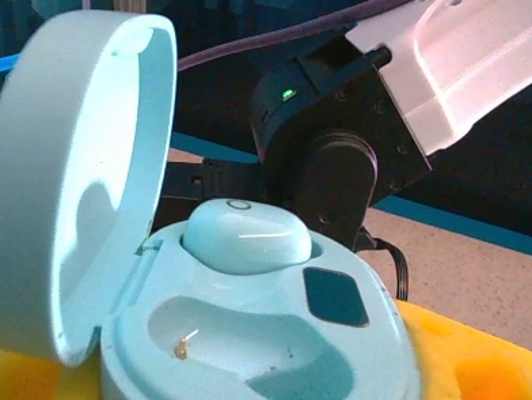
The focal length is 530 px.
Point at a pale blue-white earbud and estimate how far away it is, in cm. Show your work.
Location: (245, 236)
Edges: (183, 236), (309, 236)
Apparent size = 309 - 183 = 126 px
Actual size ≈ 2.0 cm
Distance from the camera = focal length × actual size / apparent size = 530 × 2.0 / 126 = 8.4 cm
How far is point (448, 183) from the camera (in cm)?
72.7
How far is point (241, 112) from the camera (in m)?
0.850
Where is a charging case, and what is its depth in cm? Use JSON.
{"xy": [353, 358], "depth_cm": 6.1}
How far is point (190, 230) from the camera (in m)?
0.085
